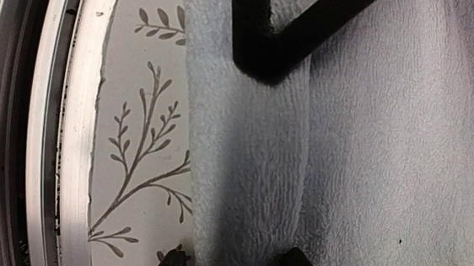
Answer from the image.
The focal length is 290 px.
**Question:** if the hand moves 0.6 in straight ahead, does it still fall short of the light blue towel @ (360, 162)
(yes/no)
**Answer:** Yes.

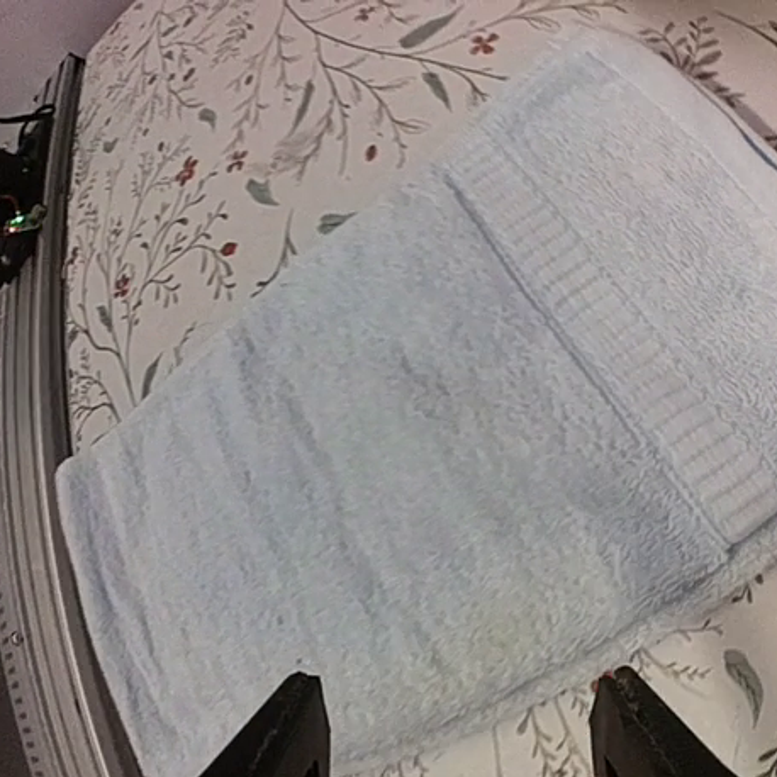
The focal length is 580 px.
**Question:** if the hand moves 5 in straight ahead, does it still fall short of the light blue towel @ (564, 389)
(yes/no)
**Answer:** No.

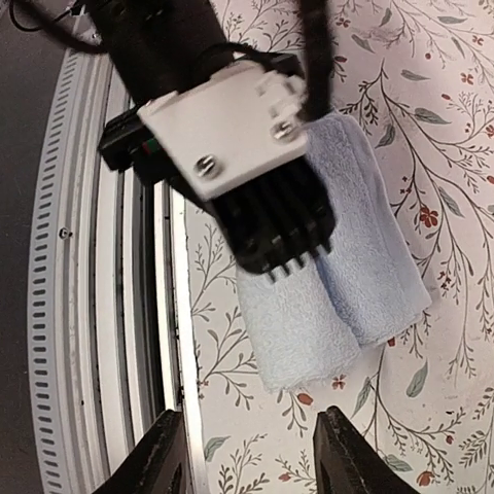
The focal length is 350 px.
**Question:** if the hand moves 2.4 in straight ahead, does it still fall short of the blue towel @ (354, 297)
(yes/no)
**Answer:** Yes.

